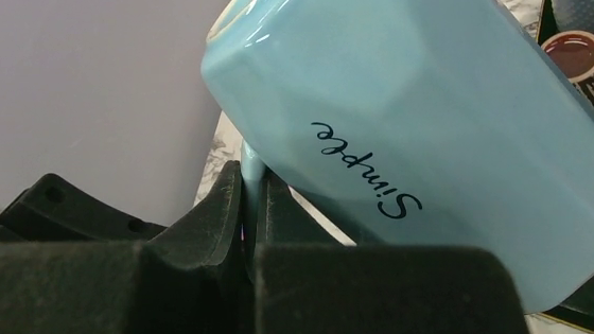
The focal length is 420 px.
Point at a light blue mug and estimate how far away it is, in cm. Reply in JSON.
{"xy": [371, 73], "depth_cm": 8.7}
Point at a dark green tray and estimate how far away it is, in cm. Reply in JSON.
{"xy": [583, 310], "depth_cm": 31.5}
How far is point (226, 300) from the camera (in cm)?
6.8
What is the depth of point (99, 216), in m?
0.16
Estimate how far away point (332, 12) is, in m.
0.08
